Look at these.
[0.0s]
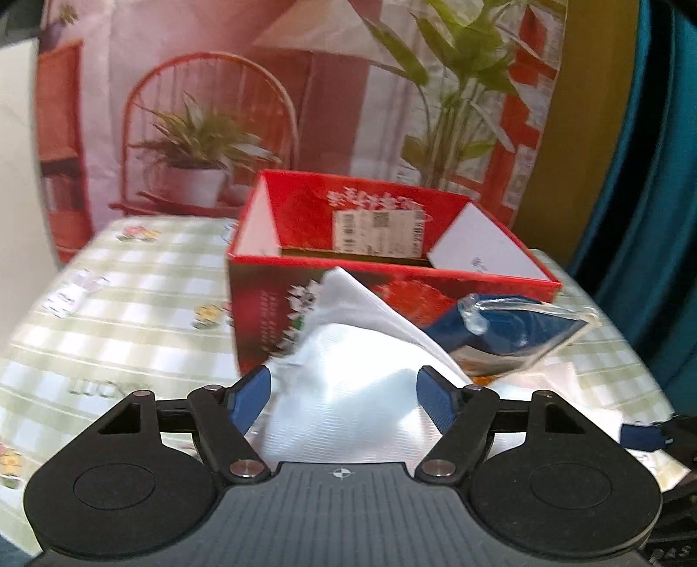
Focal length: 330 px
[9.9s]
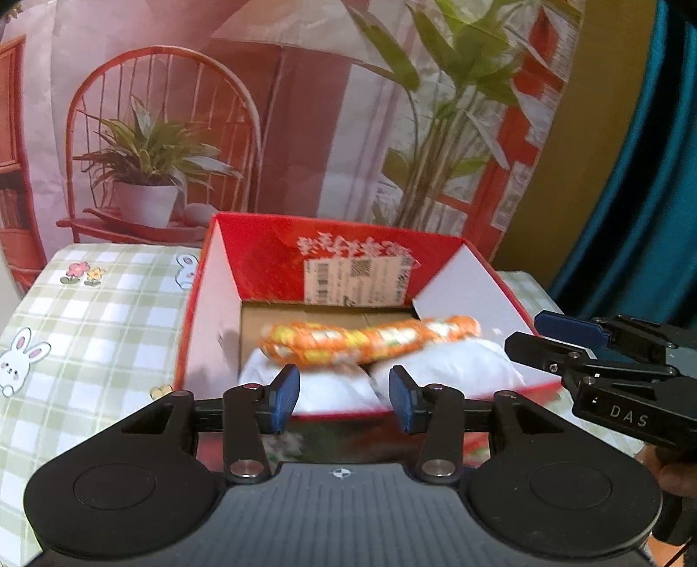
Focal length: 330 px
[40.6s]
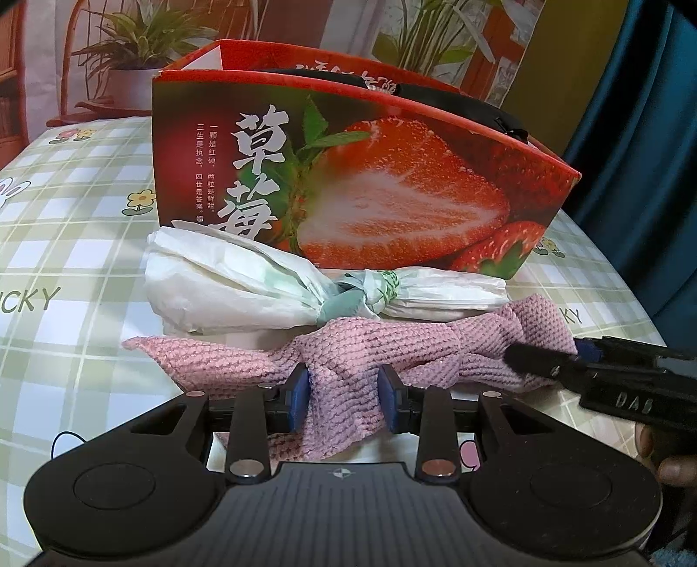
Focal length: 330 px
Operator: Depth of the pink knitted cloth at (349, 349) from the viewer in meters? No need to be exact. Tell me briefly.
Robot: Estimated at 0.15 meters.
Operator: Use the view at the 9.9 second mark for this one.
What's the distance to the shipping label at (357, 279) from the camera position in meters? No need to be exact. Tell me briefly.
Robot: Its depth is about 0.40 meters.
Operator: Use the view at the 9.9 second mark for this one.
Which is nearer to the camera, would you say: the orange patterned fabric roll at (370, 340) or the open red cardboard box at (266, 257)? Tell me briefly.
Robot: The orange patterned fabric roll is the nearer one.
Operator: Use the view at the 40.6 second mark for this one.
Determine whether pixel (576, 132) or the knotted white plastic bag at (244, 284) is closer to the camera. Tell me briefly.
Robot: The knotted white plastic bag at (244, 284) is the nearer one.
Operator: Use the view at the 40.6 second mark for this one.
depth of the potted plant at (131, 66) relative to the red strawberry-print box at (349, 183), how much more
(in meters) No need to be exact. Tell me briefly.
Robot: I'd say 0.21 meters.
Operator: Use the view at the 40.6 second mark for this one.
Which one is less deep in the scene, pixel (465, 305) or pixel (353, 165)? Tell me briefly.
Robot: Pixel (353, 165).
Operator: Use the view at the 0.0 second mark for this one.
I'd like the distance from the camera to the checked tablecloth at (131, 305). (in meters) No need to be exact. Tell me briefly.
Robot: 0.34 meters from the camera.
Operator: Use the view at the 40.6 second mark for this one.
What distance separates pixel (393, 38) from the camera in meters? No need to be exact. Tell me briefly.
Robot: The camera is 0.45 meters from pixel (393, 38).
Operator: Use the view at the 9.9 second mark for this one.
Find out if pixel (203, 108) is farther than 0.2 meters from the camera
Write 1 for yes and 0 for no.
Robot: 1
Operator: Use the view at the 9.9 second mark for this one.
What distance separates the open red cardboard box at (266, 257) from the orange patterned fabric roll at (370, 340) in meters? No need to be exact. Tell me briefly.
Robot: My estimate is 0.17 meters.
